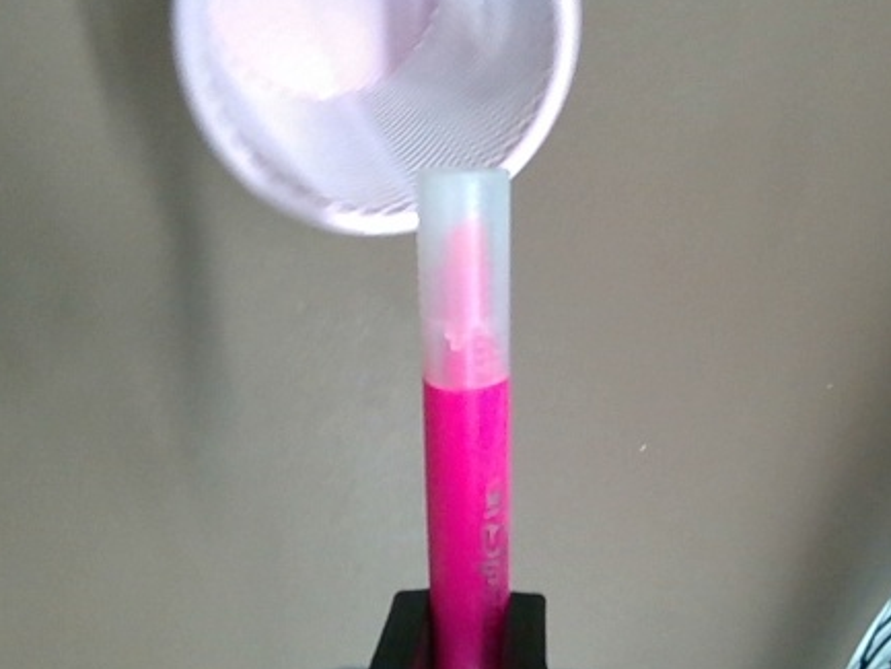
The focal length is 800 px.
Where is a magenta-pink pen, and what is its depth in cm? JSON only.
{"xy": [464, 237], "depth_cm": 12.9}
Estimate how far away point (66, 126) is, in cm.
24.7
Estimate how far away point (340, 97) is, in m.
0.27
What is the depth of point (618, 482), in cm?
45.8
